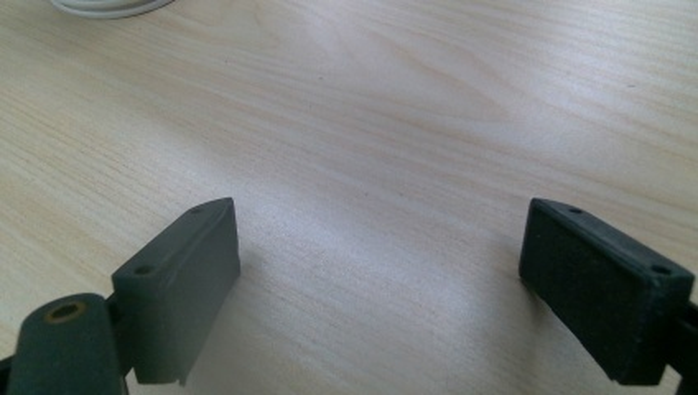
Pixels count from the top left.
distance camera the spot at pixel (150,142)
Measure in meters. 0.124 m.
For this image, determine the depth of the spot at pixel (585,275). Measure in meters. 0.071 m.
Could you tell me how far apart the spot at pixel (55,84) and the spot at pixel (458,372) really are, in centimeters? 17.3 cm.
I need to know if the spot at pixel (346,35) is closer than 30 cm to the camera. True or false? True.
